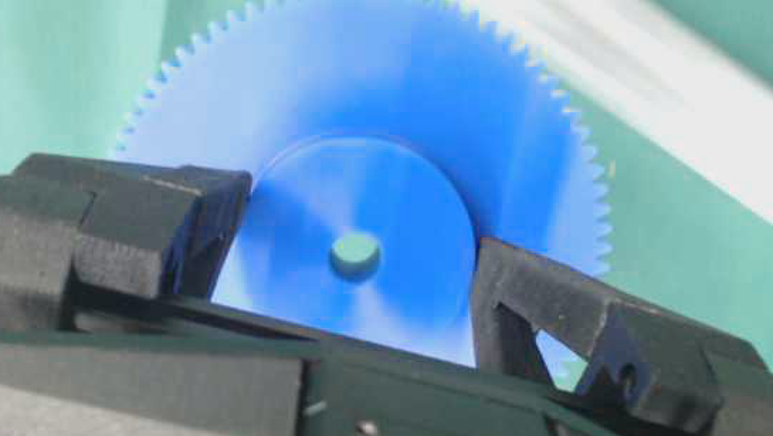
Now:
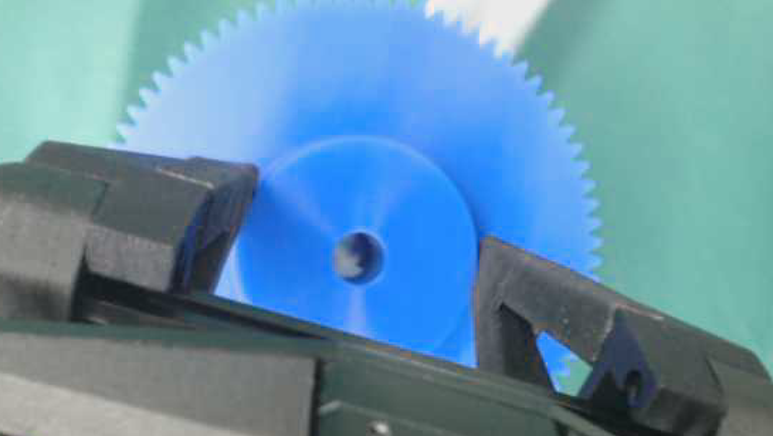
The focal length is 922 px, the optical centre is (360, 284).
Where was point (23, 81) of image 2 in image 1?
out of view
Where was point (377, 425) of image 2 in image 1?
moved
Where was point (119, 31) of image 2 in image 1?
out of view
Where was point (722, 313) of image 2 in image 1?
out of view
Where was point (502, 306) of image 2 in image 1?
moved
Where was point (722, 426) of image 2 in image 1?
moved
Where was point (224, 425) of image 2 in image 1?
moved
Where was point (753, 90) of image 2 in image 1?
out of view
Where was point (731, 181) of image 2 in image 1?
out of view
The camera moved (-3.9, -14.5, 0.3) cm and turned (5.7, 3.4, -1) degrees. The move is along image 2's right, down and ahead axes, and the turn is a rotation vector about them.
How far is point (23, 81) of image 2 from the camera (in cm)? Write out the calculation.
In image 1: out of view, so can't triangulate
Depth by eye: about 27.2 cm
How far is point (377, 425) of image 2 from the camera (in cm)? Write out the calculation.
In image 1: it moved, so can't triangulate
Depth by eye: about 9.1 cm
